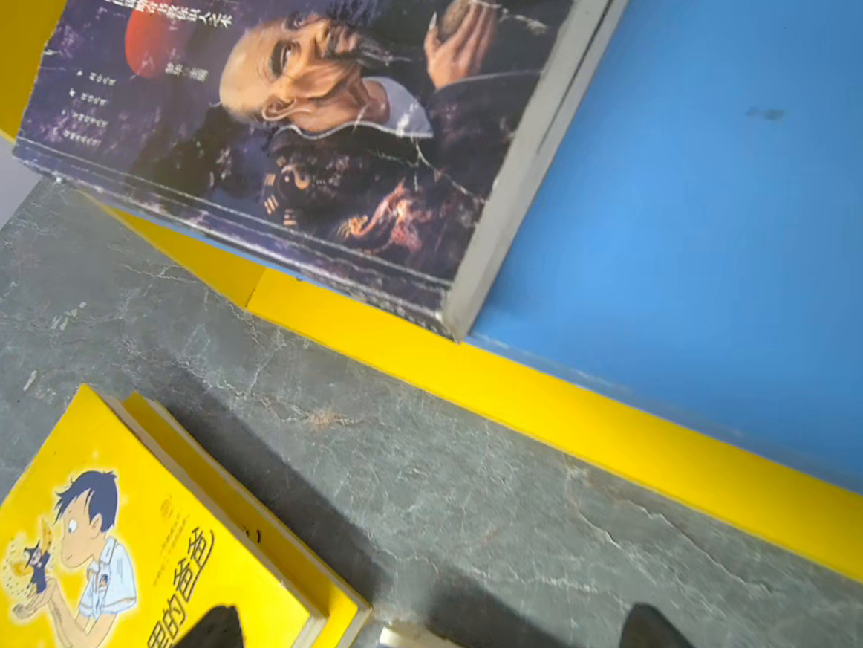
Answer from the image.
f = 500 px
Input: If the yellow cartoon book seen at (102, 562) were slid left in the camera's view with the gripper held still, would the two get closer? Return JSON.
Output: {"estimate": "no"}
Input: Should someone push the yellow cartoon book leftward, as the camera sees it, to bring it within the gripper's reach? Return JSON.
Output: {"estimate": "no"}
